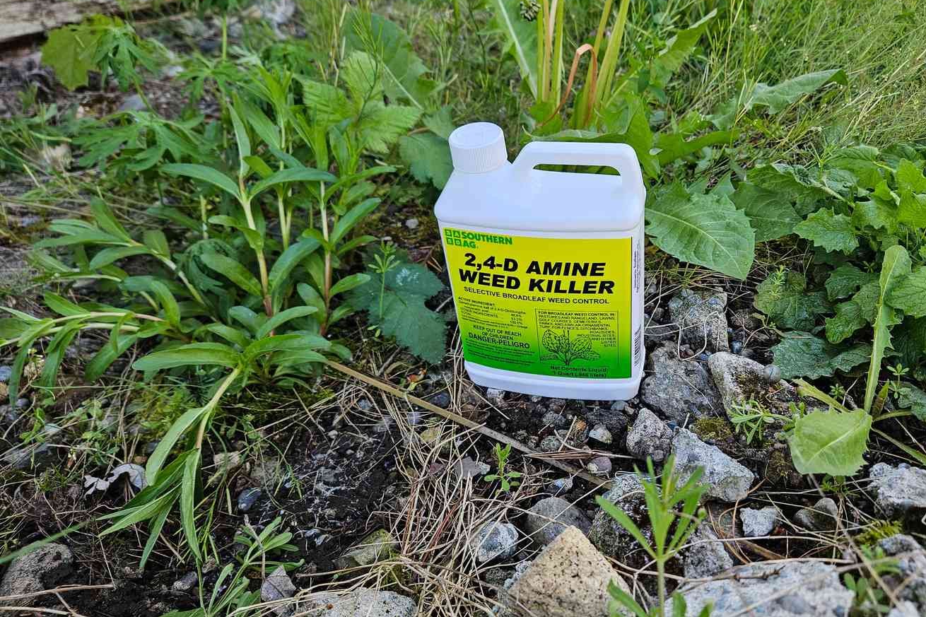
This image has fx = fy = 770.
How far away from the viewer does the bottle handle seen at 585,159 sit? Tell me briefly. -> Roughly 451 millimeters.
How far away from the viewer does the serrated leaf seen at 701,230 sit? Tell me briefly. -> Roughly 524 millimeters.
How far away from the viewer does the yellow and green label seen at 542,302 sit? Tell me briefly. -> Roughly 489 millimeters.
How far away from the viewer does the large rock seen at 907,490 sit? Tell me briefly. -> Roughly 411 millimeters.
